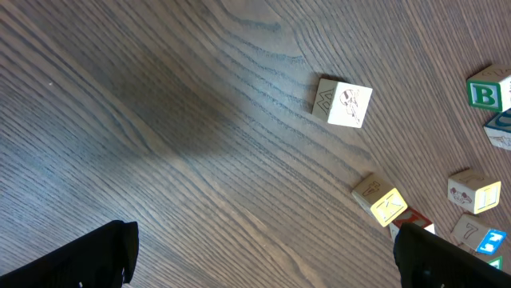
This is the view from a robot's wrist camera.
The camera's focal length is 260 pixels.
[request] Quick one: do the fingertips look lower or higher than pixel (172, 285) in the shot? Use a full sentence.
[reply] In the shot, the fingertips appear higher than pixel (172, 285).
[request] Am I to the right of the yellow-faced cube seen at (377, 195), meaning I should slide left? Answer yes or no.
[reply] No.
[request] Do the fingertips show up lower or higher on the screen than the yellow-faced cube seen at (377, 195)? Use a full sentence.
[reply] The fingertips are lower in the shot.
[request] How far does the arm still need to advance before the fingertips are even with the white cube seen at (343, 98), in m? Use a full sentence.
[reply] To be level with the white cube seen at (343, 98), the gripper must still advance 0.112 m.
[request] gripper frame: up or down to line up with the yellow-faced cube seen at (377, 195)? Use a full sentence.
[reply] In the end effector's frame, pointing straight at the yellow-faced cube seen at (377, 195) requires the gripper to move down.
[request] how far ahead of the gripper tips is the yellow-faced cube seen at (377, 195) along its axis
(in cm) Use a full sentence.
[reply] The approach-axis offset between the TCP and the yellow-faced cube seen at (377, 195) is 11.5 cm.
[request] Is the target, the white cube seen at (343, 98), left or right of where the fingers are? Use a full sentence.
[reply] To center on the white cube seen at (343, 98), the arm must translate right.
